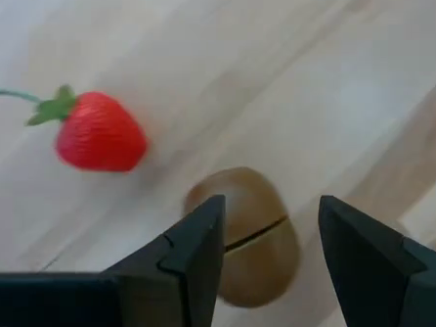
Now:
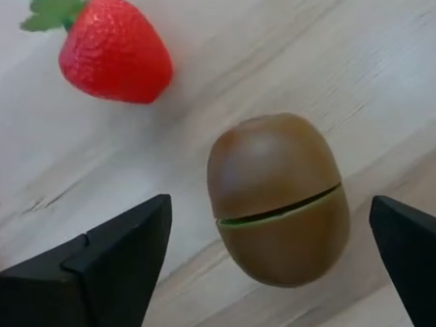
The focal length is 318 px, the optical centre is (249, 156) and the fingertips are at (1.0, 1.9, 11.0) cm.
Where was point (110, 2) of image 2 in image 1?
[96, 98]
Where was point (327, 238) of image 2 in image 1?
[280, 261]
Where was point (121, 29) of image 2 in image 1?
[106, 118]
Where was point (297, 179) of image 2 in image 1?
[253, 215]
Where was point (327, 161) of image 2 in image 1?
[274, 200]
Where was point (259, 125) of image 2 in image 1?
[220, 178]
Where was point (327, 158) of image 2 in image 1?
[274, 197]
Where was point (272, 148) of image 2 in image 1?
[232, 194]
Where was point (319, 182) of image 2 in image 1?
[269, 216]
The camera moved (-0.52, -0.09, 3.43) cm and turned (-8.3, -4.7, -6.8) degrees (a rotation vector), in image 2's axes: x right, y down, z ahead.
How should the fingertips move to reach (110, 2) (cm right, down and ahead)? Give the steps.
Match in image 1: (96, 98)
Lens distortion: small
Without the rotation = (96, 98) rotated by (8.3, 4.7, 6.8) degrees = (132, 35)
Parallax in y = 35 - 2 = 33 px
Pixels from centre = 35 - 156 = -121 px
Depth = (focal length * move down - pixels from centre * move ahead) / parallax = (318 * (-0.09) - (-121) * 3.43) / 33 = (-28.62 - (-415.03)) / 33 = 386.41 / 33 = 11.7 cm
Right of the camera = (x - centre x) * depth / focal length = (110 - 249) * 11.7 / 318 = -5.1 cm
Down from the camera = (y - centre y) * depth / focal length = (2 - 156) * 11.7 / 318 = -5.7 cm
Offset = (right, down, depth) - fingertips = (-5.1, -5.7, 11.7) - (1.0, 1.9, 11.0) = (-6.1, -7.6, 0.7) cm
Would closing now pinch that exact spot? no
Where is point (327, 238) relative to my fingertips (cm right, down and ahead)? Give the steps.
Match in image 1: (280, 261)
Lens distortion: small
Without the rotation = (280, 261) rotated by (8.3, 4.7, 6.8) degrees = (295, 217)
Parallax in x = 295 - 327 = -32 px
Pixels from centre = 295 - 249 = 46 px
Depth = (focal length * move right - pixels from centre * move ahead) / parallax = (318 * (-0.52) - 46 * 3.43) / (-32) = (-165.36 - 157.78) / (-32) = -323.14 / (-32) = 10.1 cm
Right of the camera = (x - centre x) * depth / focal length = (327 - 249) * 10.1 / 318 = 2.5 cm
Down from the camera = (y - centre y) * depth / focal length = (238 - 156) * 10.1 / 318 = 2.6 cm
Offset = (right, down, depth) - fingertips = (2.5, 2.6, 10.1) - (1.0, 1.9, 11.0) = (1.5, 0.7, -0.9) cm
Would closing now pinch that exact spot? yes
